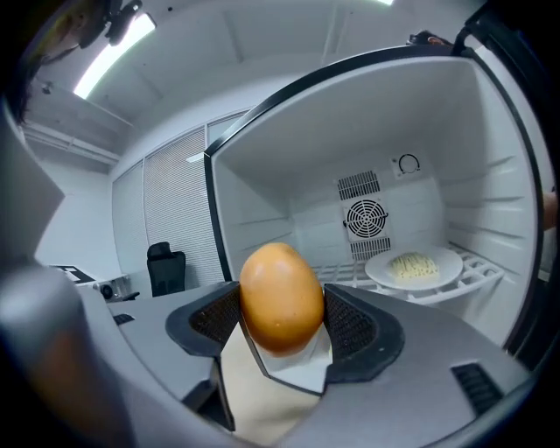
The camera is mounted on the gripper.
Prompt: Let me know the depth of the fruit located at (280, 297). Give it in centimetres.
Response: Depth: 7.4 cm.

Prompt: For this image, determine the depth of the surface at (177, 186). Give it in centimetres.
Response: I'd estimate 123.7 cm.

Prompt: Quick one: depth of the surface at (353, 207)? Give it in centimetres.
Response: Roughly 26.1 cm from the viewpoint.

Prompt: More than 7 cm between the camera and the surface at (317, 136)? (Y/N)
Response: Y.

Prompt: For this image, determine the depth of the surface at (390, 146). Give it in centimetres.
Response: 19.5 cm or so.

